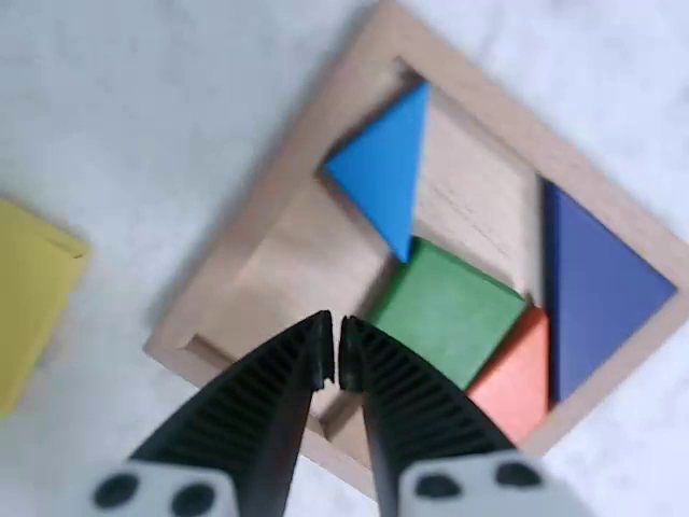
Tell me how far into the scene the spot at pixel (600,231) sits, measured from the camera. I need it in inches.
The spot at pixel (600,231) sits about 5.1 inches away.
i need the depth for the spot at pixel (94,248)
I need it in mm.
That's 142 millimetres.
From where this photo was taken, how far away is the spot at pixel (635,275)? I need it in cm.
That's 13.4 centimetres.
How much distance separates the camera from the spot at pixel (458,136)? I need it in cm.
Roughly 13.0 centimetres from the viewpoint.
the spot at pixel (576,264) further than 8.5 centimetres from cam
Yes
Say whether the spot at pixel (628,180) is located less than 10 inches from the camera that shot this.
Yes
